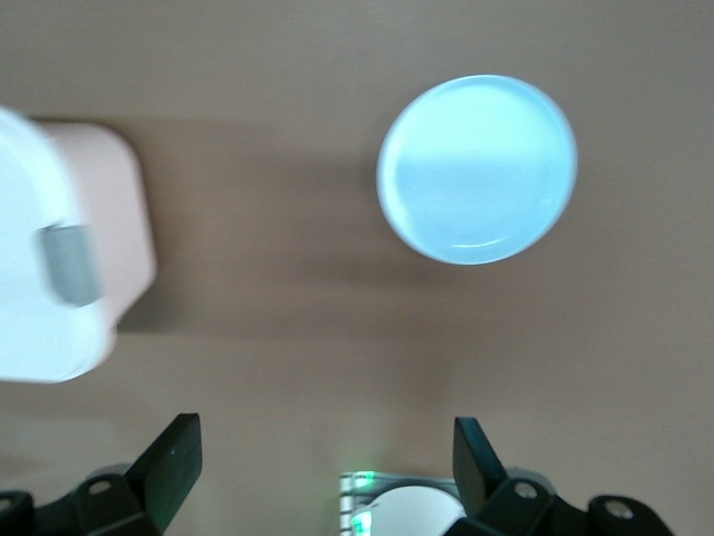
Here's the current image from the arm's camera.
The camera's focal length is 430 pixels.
<question>I'm curious how wide the blue plate located at (476,166) is. In centimetres, please. Use a full sentence.</question>
<answer>The true width of the blue plate located at (476,166) is 19.2 cm.</answer>
<question>Along the viewing direction, how far away is the blue plate located at (476,166)? In centimetres, please. Use a full sentence.</question>
<answer>The blue plate located at (476,166) sits 43.1 cm from the camera.</answer>
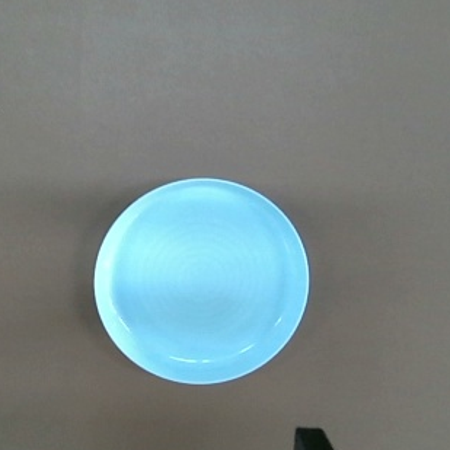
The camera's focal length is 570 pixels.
<question>Along the viewing direction, how far away is the blue plate? In centimetres, please. Use a full sentence.</question>
<answer>The blue plate sits 50.0 cm from the camera.</answer>
